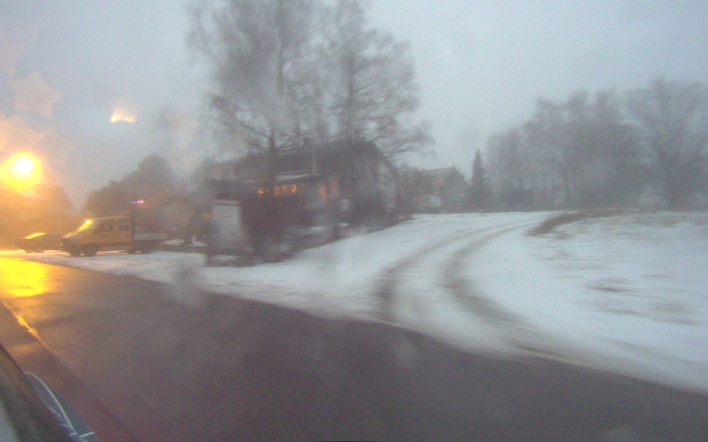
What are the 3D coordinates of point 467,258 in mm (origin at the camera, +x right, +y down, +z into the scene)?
(4106, 1281, 12712)

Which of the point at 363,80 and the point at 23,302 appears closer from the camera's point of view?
the point at 363,80

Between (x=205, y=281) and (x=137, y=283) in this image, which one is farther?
(x=137, y=283)

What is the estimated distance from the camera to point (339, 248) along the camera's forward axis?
17068mm

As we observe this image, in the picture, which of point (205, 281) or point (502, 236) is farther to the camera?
point (502, 236)

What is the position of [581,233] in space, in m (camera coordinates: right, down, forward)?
(10.73, 0.62, 16.94)

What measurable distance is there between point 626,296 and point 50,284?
46.5 feet

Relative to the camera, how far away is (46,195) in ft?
6.83

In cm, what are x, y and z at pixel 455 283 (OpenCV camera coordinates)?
(251, 145, 863)

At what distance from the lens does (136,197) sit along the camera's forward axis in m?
45.8

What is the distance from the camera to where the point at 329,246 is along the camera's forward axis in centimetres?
1830

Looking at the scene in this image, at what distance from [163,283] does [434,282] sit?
736 cm

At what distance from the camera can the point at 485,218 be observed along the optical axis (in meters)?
31.6

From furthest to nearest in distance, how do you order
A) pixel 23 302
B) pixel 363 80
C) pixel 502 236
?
pixel 502 236, pixel 23 302, pixel 363 80

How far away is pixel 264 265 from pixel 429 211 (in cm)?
3222

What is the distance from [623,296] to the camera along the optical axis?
640cm

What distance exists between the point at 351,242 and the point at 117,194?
122ft

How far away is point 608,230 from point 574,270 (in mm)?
11517

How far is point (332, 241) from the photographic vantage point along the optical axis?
1923cm

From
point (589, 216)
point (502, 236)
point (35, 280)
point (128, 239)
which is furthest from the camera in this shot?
point (589, 216)

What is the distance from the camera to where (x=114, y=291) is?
30.0ft

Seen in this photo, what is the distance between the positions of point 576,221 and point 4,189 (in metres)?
27.8

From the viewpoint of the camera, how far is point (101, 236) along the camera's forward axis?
21566mm
